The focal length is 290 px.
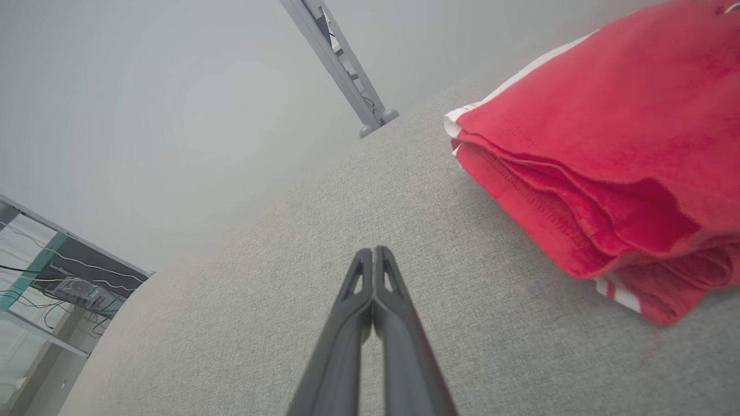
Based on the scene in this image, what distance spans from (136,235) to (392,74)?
91.8cm

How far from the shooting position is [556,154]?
0.443 feet

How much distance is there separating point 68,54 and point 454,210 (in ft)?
2.694

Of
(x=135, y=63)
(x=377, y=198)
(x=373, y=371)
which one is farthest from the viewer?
(x=135, y=63)

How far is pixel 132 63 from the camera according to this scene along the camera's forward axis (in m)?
0.589

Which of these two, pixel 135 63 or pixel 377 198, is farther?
pixel 135 63

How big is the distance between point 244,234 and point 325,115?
1.346 ft

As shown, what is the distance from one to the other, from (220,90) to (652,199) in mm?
751

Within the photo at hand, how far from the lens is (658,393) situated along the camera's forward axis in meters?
0.109

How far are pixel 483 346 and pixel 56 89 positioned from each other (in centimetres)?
92.8

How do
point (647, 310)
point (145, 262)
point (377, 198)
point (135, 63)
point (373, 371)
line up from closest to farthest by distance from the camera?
1. point (647, 310)
2. point (373, 371)
3. point (377, 198)
4. point (135, 63)
5. point (145, 262)

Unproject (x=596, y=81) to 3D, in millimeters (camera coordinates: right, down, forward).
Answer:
(125, -69, 149)

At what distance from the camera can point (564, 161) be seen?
0.126 m

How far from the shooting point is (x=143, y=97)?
2.090 ft

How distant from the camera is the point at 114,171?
0.747 meters

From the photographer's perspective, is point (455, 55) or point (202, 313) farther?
point (455, 55)

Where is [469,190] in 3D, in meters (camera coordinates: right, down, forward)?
(0.081, -0.013, 0.222)

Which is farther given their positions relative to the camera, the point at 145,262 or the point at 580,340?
the point at 145,262

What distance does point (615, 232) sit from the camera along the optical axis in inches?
4.35

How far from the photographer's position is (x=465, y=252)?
0.190 metres

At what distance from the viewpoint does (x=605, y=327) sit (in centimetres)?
13.0

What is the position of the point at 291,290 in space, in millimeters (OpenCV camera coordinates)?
(-69, 77, 265)

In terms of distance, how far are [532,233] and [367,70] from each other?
0.628 metres
